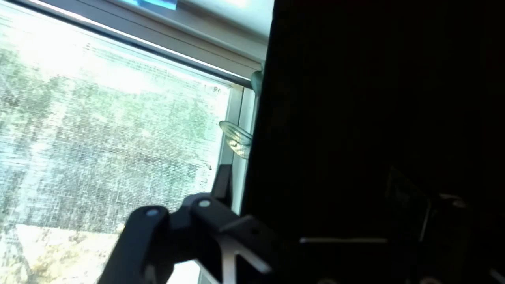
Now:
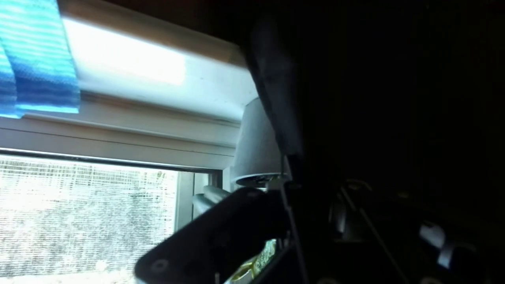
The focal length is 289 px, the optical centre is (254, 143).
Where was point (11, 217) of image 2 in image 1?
[110, 93]
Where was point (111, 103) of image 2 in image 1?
[194, 11]
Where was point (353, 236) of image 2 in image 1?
on the gripper
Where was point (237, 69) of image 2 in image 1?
out of view
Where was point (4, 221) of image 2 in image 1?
[105, 95]
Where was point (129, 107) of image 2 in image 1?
[206, 17]
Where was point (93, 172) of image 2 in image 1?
[167, 75]
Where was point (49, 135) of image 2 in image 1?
[148, 29]
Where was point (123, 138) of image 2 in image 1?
[198, 43]
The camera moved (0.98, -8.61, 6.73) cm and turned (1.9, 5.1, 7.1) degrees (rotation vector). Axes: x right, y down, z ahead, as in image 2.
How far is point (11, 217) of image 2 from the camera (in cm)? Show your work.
In image 1: (110, 93)
Lens distortion: small
With the camera's turn undone = (110, 93) rotated by (-1.9, -5.1, -7.1) degrees = (72, 121)
Shift in y = 121 - 217 = -96 px
Pixels from centre = 121 - 143 = -22 px
Depth = (focal length * move down - pixels from centre * move ahead) / shift = (289 * (-8.61) - (-22) * 6.73) / (-96) = (-2488.29 - (-148.06)) / (-96) = -2340.23 / (-96) = 24.4 cm
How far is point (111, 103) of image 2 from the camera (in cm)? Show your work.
In image 1: (194, 11)
Lens distortion: small
With the camera's turn undone = (194, 11) rotated by (-1.9, -5.1, -7.1) degrees = (152, 29)
Shift in y = 29 - 103 = -74 px
Pixels from centre = 29 - 143 = -114 px
Depth = (focal length * move down - pixels from centre * move ahead) / shift = (289 * (-8.61) - (-114) * 6.73) / (-74) = (-2488.29 - (-767.22)) / (-74) = -1721.07 / (-74) = 23.3 cm
